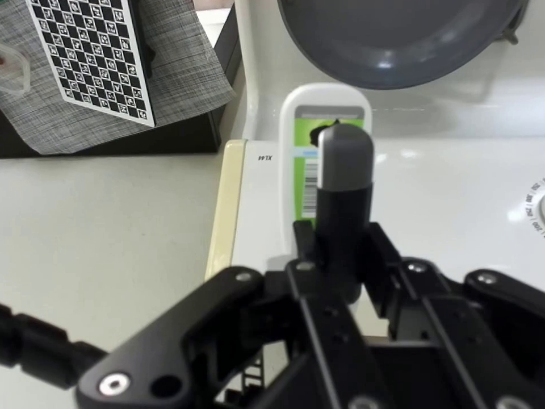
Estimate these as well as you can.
farther one between point [175, 310] and point [80, 239]	point [80, 239]
farther one between point [42, 56] and point [463, 263]	point [42, 56]
farther one between point [382, 301] and point [195, 27]	point [195, 27]
camera-to-point [403, 40] distance (mm)	415
point [175, 310] to point [463, 263] dist (mm)	285
